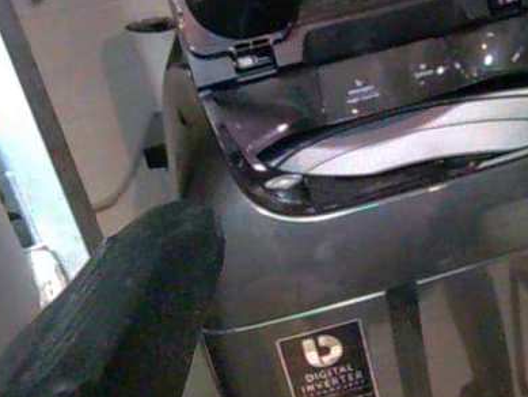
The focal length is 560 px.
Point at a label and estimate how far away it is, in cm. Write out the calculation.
Location: (331, 369)
Endpoints: (289, 385), (368, 363)
Size in the image = sqrt((368 - 289)^2 + (385 - 363)^2) = 82 px
Real size: about 4.9 cm
Distance = focal length * real size / size in the image = 560 * 4.9 / 82 = 33.5 cm
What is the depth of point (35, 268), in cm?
25.0
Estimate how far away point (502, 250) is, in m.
0.329
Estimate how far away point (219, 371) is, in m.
0.327
